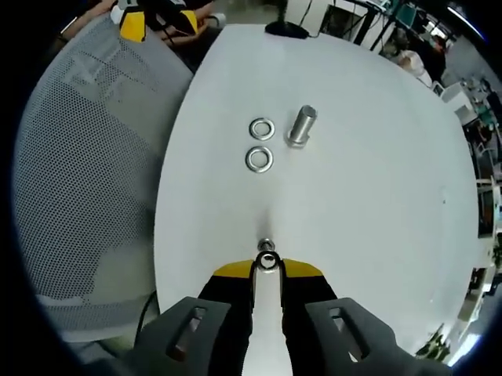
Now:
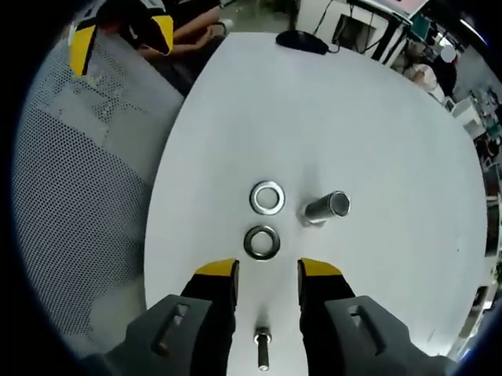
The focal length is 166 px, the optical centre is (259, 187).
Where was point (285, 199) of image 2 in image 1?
[275, 129]
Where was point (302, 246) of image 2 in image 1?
[290, 161]
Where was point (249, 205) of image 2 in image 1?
[248, 133]
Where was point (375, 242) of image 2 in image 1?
[352, 166]
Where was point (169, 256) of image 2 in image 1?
[182, 179]
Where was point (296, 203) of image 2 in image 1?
[283, 132]
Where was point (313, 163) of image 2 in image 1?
[294, 108]
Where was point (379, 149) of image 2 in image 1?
[349, 102]
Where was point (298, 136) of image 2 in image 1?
[283, 92]
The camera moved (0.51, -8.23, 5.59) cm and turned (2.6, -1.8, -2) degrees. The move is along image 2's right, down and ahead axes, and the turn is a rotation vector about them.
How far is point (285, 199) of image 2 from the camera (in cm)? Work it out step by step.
In image 1: (275, 129)
Lens distortion: small
Corrected for the turn = (275, 129) rotated by (-2.6, 1.8, 2) degrees = (282, 138)
Disparity in y = 138 - 199 = -61 px
Pixels from centre = 138 - 187 = -49 px
Depth = (focal length × move down - pixels from centre × move ahead) / disparity = (166 × (-8.23) - (-49) × 5.59) / (-61) = (-1366.18 - (-273.91)) / (-61) = -1092.27 / (-61) = 17.9 cm
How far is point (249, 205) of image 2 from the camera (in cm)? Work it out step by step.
In image 1: (248, 133)
Lens distortion: small
Corrected for the turn = (248, 133) rotated by (-2.6, 1.8, 2) degrees = (255, 141)
Disparity in y = 141 - 205 = -64 px
Pixels from centre = 141 - 187 = -46 px
Depth = (focal length × move down - pixels from centre × move ahead) / disparity = (166 × (-8.23) - (-46) × 5.59) / (-64) = (-1366.18 - (-257.14)) / (-64) = -1109.04 / (-64) = 17.3 cm
